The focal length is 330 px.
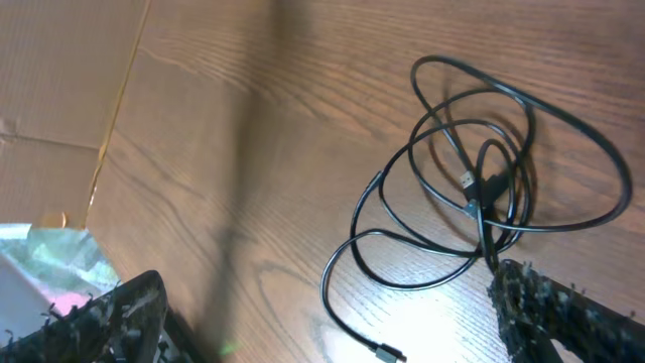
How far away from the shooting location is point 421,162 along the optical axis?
31.6 centimetres

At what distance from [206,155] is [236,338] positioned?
279 millimetres

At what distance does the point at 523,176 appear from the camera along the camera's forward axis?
26.3 centimetres

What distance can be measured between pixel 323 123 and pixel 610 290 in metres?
0.30

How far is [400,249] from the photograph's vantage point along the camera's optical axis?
0.32 meters

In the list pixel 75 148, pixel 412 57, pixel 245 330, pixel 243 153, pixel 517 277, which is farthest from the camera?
pixel 75 148

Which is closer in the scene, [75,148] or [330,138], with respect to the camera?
[330,138]

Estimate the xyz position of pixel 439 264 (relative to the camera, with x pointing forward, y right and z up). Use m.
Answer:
(0.295, 0.109, -0.077)

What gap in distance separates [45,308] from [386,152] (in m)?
0.36

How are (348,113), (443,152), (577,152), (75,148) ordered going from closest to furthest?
(577,152) < (443,152) < (348,113) < (75,148)

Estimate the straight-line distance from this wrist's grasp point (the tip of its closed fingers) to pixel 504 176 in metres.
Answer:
0.24

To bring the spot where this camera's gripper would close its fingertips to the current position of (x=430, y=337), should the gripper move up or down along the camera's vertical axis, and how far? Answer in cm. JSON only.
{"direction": "down", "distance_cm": 10.7}

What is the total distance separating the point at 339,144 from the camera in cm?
37.7

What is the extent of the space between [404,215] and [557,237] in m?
0.12

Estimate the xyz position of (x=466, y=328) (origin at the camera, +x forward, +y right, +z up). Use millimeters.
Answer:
(276, 125, -126)

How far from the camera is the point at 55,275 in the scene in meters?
0.83

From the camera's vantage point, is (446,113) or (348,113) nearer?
(446,113)

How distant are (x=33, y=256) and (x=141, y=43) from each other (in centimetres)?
57.0

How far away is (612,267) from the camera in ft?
0.74

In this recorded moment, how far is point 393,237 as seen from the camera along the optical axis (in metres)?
0.32

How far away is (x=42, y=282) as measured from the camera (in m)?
0.81

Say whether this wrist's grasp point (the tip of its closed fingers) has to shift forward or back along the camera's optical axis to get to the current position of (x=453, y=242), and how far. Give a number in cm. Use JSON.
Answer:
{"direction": "forward", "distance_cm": 19.6}

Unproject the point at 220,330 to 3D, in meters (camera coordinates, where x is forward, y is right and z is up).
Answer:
(0.465, -0.142, -0.214)

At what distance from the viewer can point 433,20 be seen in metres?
0.32

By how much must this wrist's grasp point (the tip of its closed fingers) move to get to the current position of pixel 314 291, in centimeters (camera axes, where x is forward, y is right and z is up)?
(27.9, -0.5, -9.3)

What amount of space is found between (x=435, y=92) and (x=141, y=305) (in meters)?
0.30

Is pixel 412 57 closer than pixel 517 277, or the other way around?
pixel 517 277
